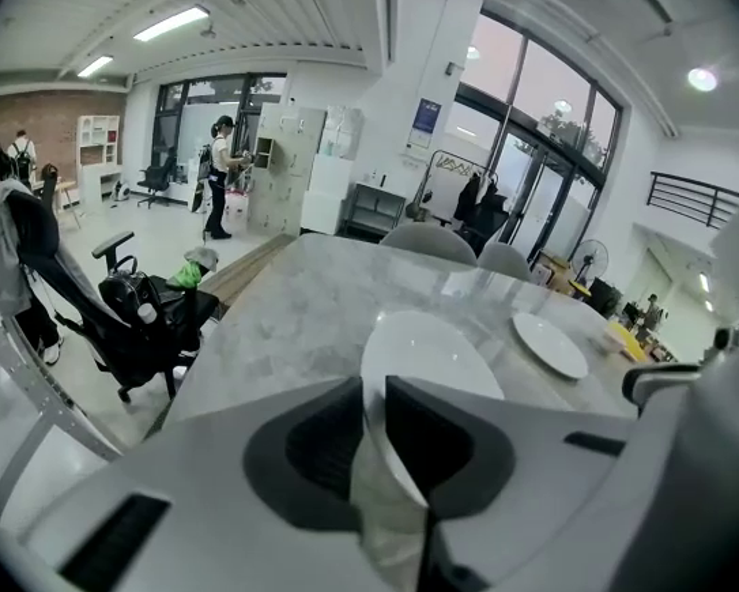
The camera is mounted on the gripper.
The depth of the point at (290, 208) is 255 cm.
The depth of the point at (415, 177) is 262 cm.
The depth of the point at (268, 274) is 24 cm.
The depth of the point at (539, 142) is 228 cm.
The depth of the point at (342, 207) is 256 cm.
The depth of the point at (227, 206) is 270 cm.
